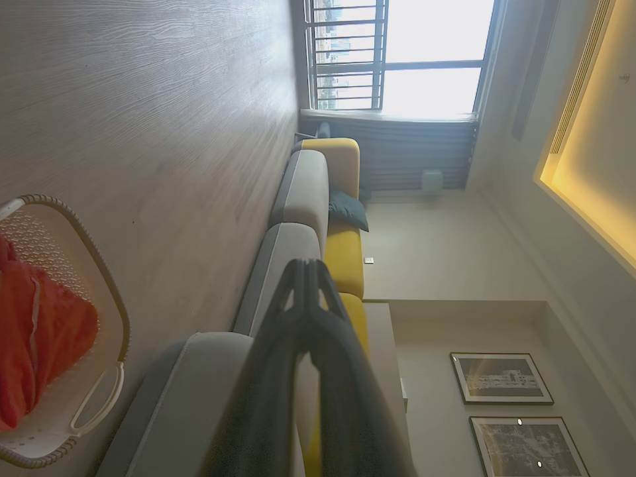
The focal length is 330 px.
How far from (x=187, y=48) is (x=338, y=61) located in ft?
9.688

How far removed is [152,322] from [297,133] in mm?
2873

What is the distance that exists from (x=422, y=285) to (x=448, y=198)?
5.310 ft

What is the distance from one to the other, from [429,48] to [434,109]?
2.224 ft

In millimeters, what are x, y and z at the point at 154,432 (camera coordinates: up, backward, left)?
(-371, -611, 313)

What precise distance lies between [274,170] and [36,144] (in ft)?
5.779

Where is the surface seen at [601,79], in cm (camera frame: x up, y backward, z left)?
(136.6, -265.0, -243.7)

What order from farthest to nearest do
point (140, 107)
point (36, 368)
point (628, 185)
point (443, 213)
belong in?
point (443, 213) → point (628, 185) → point (140, 107) → point (36, 368)

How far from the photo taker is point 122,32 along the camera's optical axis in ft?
2.286

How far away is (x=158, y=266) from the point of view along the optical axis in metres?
0.866

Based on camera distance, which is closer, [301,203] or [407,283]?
[301,203]

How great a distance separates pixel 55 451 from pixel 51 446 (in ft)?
0.040

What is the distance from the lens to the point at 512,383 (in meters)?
2.341

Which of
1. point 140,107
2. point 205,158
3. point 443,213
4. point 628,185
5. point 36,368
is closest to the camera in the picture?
point 36,368

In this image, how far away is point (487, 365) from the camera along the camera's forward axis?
246.2 centimetres

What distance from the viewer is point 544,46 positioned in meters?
3.191

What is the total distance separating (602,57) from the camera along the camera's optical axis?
2621mm

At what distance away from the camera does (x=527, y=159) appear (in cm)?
345.8

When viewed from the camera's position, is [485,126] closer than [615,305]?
No

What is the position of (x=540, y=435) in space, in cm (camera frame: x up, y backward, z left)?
(-128.4, -208.1, -144.3)

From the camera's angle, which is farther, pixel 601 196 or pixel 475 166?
pixel 475 166

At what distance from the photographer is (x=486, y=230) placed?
3.390m

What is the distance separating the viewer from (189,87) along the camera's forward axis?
1021 millimetres
